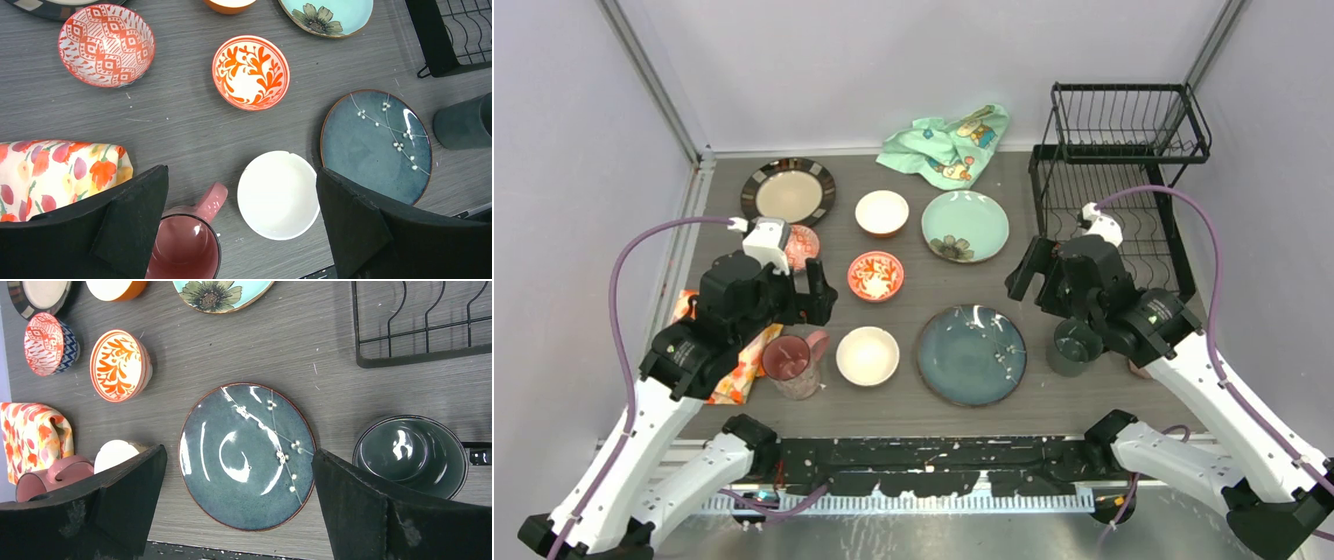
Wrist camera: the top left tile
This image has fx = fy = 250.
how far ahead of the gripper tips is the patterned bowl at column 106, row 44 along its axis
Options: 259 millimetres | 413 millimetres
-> 259 millimetres
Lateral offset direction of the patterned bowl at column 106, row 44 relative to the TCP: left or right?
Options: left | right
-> left
